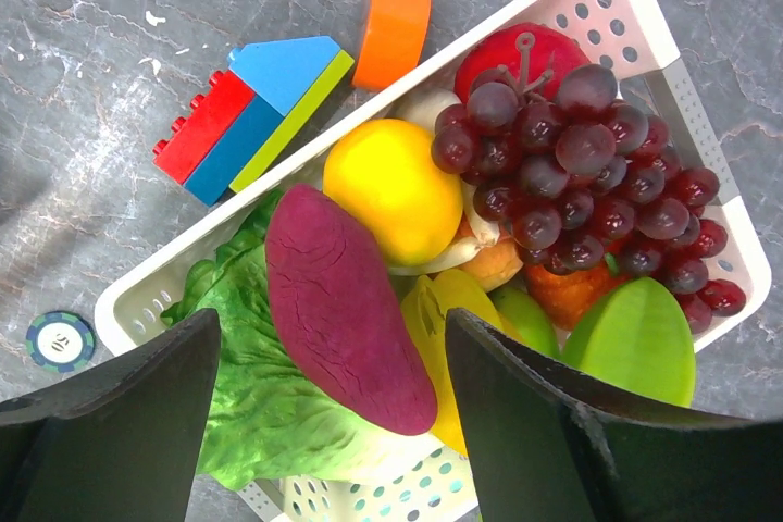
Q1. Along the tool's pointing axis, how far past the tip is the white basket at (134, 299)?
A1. approx. 5 centimetres

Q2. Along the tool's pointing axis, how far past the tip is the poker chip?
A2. approx. 6 centimetres

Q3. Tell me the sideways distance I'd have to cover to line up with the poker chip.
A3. left: 17 centimetres

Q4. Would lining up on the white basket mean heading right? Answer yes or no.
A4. no

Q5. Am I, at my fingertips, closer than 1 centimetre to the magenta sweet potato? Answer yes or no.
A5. no

